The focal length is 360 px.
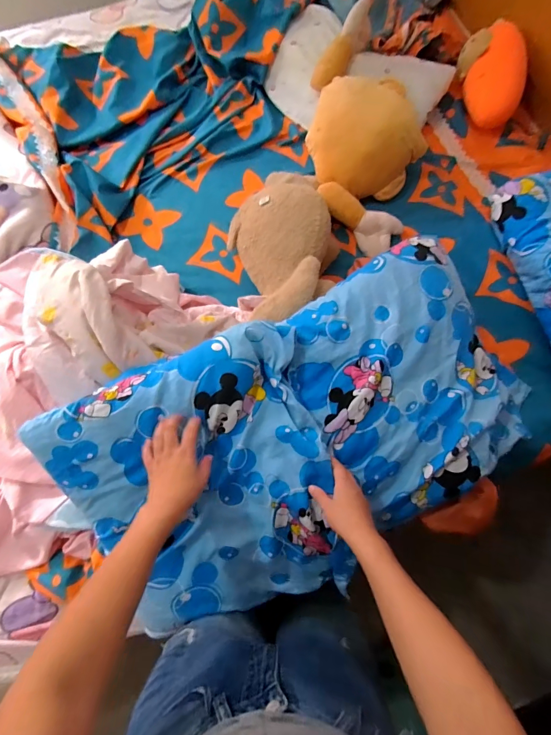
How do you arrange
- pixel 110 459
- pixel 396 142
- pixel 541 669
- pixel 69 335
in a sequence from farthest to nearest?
pixel 541 669
pixel 396 142
pixel 69 335
pixel 110 459

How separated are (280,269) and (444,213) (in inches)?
20.09

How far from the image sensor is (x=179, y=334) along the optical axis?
0.755m

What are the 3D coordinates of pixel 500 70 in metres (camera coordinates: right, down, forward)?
(0.589, -0.778, 0.954)

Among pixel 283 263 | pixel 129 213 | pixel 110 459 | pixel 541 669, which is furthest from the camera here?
pixel 541 669

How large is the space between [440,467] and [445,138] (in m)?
0.949

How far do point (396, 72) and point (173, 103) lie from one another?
0.657m

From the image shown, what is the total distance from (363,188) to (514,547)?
1.332 metres

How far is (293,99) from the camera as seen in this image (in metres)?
1.074

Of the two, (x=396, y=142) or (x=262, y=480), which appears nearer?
(x=262, y=480)

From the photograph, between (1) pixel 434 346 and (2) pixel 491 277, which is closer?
(1) pixel 434 346

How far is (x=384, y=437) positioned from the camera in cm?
65.0

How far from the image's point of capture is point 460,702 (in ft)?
0.998

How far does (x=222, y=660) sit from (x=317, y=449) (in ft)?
0.963

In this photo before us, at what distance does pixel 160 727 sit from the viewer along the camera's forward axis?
0.383 metres

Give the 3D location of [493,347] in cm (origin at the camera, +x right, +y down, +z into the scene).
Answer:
(55.0, -5.1, 91.8)

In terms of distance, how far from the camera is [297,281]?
74.9 cm

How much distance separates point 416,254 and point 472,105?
612 mm

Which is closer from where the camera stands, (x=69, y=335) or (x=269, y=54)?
(x=69, y=335)

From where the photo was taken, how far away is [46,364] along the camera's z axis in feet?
2.177

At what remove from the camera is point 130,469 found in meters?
0.583

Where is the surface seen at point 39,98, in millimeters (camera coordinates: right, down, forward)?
(-696, -794, 1075)

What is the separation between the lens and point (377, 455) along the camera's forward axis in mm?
650
